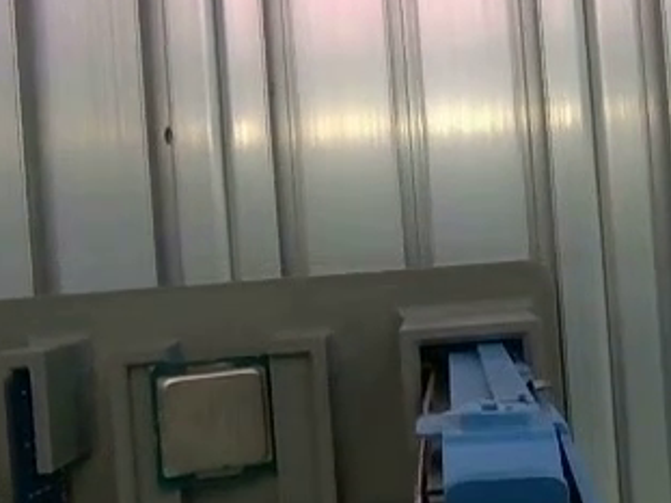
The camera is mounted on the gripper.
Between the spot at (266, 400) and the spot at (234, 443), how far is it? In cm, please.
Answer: 1.6 centimeters
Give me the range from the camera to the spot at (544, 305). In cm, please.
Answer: 26.4 centimeters
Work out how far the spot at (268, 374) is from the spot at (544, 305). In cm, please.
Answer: 8.8 centimeters
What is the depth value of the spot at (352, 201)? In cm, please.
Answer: 27.7 centimeters
